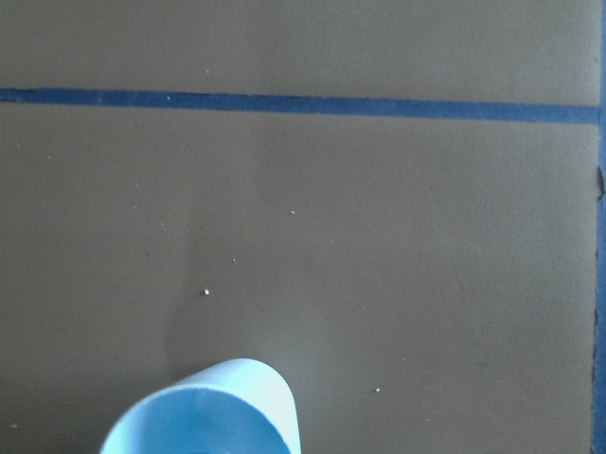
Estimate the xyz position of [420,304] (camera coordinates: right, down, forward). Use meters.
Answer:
(0.068, 0.045, 0.251)

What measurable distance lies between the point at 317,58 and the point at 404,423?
22.0cm

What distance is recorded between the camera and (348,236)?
256mm

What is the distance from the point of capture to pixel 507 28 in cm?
25.9

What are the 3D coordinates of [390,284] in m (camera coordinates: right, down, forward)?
(0.051, 0.034, 0.253)

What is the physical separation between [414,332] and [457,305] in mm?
29

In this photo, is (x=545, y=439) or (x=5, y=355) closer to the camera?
(x=545, y=439)

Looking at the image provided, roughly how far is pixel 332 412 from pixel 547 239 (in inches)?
6.22

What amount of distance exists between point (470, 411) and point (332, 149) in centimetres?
16.9

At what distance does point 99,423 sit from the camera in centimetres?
25.7

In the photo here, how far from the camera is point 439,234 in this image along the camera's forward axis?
9.96 inches

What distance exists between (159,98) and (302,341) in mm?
171

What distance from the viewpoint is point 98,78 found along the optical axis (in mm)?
271

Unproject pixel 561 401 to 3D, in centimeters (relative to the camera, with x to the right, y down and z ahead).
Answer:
(14.4, 9.8, 24.2)

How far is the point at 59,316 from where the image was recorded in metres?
0.263

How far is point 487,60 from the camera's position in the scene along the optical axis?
258 mm

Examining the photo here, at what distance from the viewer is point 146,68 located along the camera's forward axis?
0.270 m

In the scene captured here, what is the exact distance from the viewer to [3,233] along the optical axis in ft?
0.890

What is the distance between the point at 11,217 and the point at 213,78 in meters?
0.153
